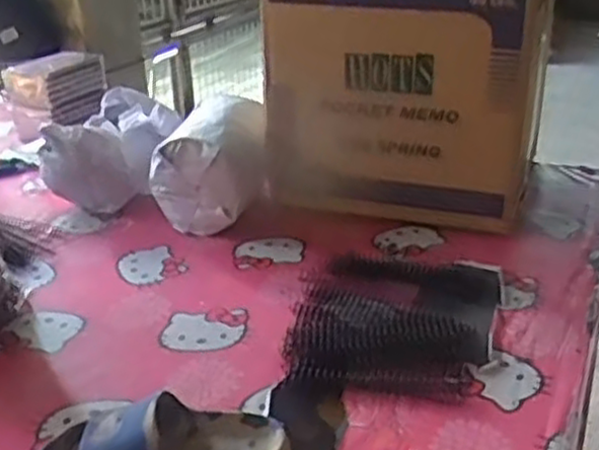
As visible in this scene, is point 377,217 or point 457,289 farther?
point 377,217

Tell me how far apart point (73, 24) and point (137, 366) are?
1831 millimetres

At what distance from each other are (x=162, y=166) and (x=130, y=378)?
0.30 m

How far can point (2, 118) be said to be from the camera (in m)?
1.41

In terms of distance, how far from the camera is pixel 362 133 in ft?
2.91

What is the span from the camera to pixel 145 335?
719 millimetres

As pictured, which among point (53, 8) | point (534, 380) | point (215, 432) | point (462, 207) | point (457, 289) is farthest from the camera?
point (53, 8)

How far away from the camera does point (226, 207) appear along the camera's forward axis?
2.891 ft

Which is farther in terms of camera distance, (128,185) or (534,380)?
(128,185)

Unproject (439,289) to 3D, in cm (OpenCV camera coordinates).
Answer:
(13.8, 6.4, 74.3)

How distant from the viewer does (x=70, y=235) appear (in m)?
0.93

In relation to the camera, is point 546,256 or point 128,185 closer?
point 546,256

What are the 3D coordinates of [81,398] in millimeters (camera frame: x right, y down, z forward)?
(-182, 146, 637)

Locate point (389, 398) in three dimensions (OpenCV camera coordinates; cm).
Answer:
(7.3, 14.0, 60.5)

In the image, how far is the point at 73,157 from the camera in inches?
37.80

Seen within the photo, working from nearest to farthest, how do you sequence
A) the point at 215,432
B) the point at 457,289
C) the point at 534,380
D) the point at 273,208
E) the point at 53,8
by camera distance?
the point at 215,432
the point at 534,380
the point at 457,289
the point at 273,208
the point at 53,8

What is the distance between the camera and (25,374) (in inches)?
26.35

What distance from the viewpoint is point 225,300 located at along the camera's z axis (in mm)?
770

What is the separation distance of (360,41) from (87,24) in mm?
1681

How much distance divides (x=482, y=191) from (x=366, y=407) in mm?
344

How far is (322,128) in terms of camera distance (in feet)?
2.99

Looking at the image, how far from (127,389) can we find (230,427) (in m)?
0.12

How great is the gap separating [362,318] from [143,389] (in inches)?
8.20
